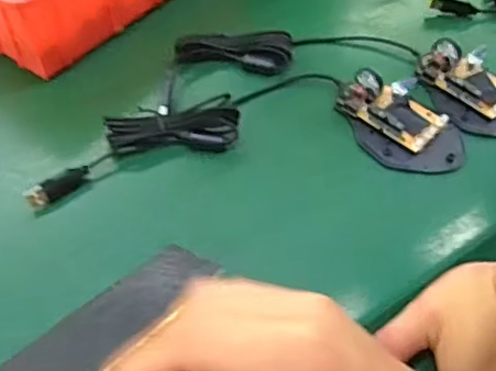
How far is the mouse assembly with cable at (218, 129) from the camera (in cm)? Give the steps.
Edges: (24, 195), (464, 155)
Actual size: about 33.8 cm
Apparent size = sqrt((464 - 24)^2 + (195 - 155)^2) = 442 px
Focal length: about 620 px
Depth = focal length * actual size / apparent size = 620 * 33.8 / 442 = 47.4 cm
